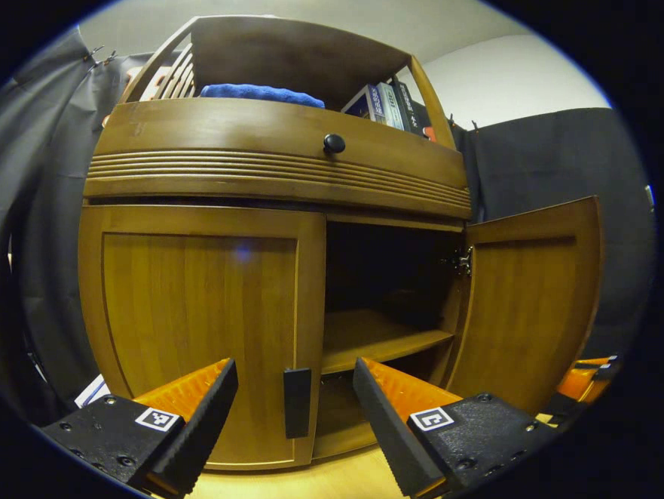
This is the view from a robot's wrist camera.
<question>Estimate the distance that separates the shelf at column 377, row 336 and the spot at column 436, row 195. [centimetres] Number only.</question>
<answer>27.7</answer>
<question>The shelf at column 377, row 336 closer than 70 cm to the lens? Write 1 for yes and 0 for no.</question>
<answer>1</answer>
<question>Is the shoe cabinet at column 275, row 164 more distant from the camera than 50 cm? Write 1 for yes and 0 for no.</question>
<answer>0</answer>
